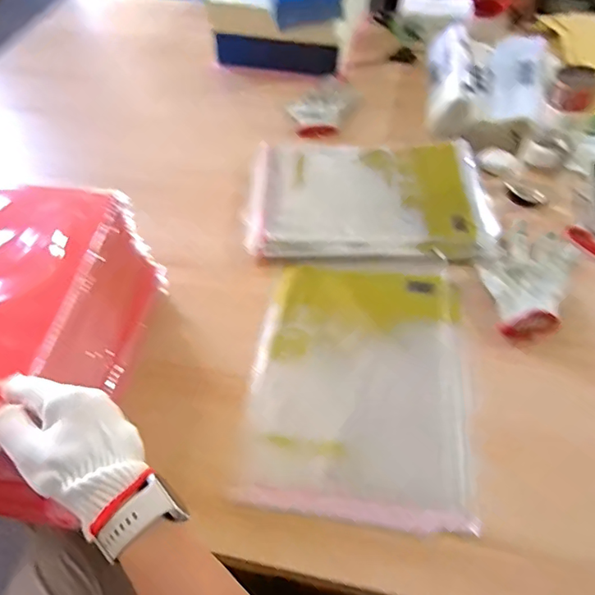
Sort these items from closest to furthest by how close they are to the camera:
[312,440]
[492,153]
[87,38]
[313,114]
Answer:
[312,440]
[492,153]
[313,114]
[87,38]

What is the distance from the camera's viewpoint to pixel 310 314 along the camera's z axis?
2.083 feet

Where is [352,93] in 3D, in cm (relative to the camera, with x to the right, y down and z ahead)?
(10.3, -38.5, 95.5)

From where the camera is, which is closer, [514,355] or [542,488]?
[542,488]

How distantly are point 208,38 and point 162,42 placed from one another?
0.098m

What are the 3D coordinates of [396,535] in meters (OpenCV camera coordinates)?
(0.096, 0.231, 0.488)

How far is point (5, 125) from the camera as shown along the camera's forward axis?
915 millimetres

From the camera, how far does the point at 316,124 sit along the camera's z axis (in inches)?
35.10

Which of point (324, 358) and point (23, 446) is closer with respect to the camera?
point (23, 446)

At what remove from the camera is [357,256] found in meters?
0.691

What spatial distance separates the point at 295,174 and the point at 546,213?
382mm

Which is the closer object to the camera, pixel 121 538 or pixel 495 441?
pixel 121 538

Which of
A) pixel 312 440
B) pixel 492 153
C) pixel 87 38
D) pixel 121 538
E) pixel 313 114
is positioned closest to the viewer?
pixel 121 538

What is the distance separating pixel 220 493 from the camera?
0.523 m

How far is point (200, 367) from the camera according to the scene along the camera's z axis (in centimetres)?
58.4

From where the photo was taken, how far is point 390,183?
78.1 cm

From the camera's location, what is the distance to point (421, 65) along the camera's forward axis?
1049 mm

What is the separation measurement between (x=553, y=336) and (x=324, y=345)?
282 millimetres

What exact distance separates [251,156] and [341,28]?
0.328 m

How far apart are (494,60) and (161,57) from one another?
0.641 metres

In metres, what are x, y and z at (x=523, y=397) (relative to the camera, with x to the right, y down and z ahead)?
(0.229, 0.102, 0.516)

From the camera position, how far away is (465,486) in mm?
495

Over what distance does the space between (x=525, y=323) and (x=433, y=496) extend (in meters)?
0.241
